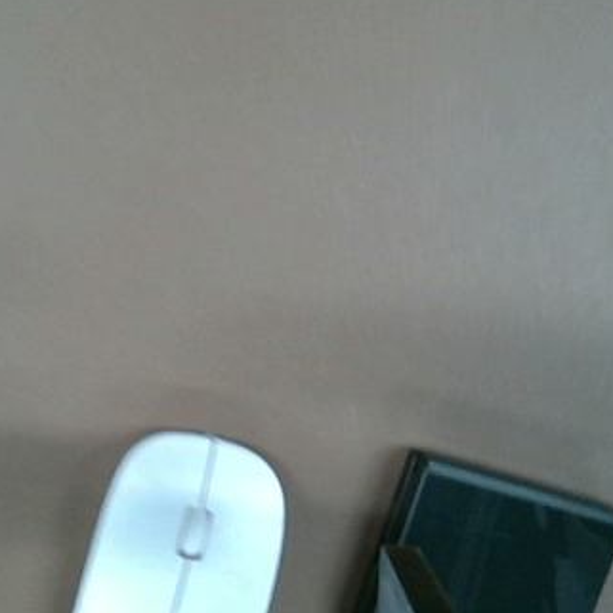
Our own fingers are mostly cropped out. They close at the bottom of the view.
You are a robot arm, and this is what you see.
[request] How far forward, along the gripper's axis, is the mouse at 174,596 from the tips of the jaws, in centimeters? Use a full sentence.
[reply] The forward distance from the fingertips along the gripper's pointing direction to the mouse at 174,596 is 5.6 cm.
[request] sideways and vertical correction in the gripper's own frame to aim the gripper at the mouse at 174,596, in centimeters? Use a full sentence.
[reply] In the gripper frame, pointing the fingers straight at the mouse at 174,596 calls for a shift of 0.1 cm to the left and 2.7 cm down.
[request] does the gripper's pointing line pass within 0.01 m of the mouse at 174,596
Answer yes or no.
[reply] no
